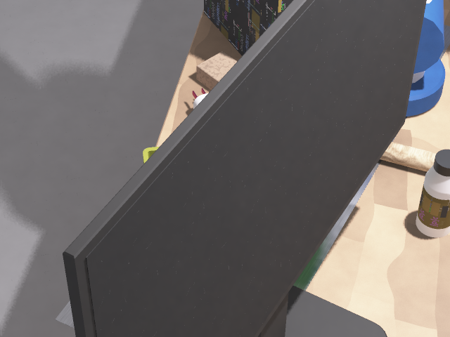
For the log: distance between the spot at (85,253) and the spot at (434,196)?
(A) 31.5 centimeters
(B) 66.9 centimeters
(C) 142.0 centimeters
=> B
Please verify whether the lens is less than 200 centimeters from the spot at (193,10).
(A) No
(B) Yes
=> A
How much extra depth does the spot at (75,67) have over the spot at (434,196)?
(A) 121.8 centimeters
(B) 234.7 centimeters
=> A
Which one is farther, camera-wise: the spot at (282,49) or the spot at (38,135)?
(A) the spot at (282,49)
(B) the spot at (38,135)
=> B
The spot at (300,300) and the spot at (85,253): which is further from the camera?
(A) the spot at (300,300)
(B) the spot at (85,253)
=> A
how far between the spot at (75,67) and the spot at (300,300)
(A) 137.3 centimeters
(B) 83.7 centimeters
=> A
